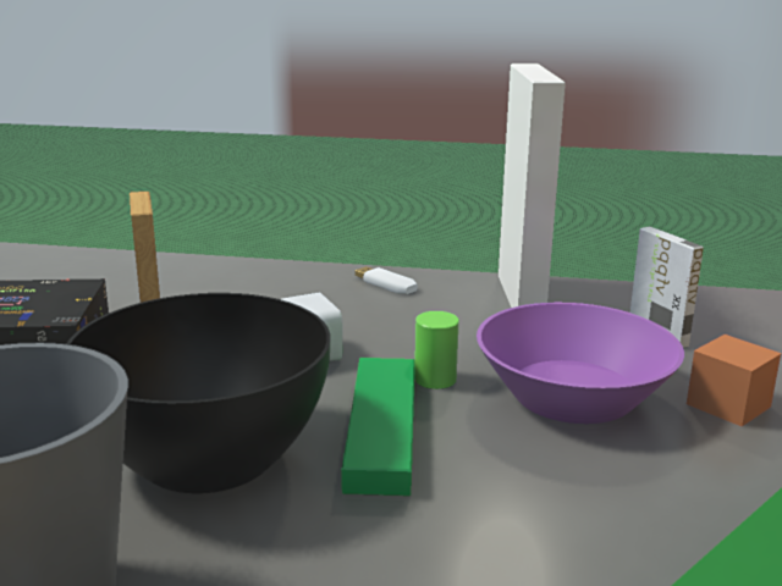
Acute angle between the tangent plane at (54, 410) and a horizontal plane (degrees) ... 81
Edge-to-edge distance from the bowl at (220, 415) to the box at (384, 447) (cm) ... 2.0
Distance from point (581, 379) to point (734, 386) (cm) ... 8.2
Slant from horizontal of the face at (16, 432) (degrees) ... 81
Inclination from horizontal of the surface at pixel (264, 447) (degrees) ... 65
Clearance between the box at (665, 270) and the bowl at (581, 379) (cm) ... 4.2
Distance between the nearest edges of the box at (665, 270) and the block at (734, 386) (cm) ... 4.8
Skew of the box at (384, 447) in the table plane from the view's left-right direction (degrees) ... 88
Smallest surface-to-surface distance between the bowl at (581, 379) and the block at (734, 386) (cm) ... 0.6
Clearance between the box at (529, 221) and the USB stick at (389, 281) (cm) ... 6.3
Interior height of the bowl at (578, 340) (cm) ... 2.8
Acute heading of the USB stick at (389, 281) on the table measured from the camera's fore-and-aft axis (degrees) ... 47
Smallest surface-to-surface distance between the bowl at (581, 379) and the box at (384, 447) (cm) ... 3.9
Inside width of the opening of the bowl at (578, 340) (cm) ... 10.5
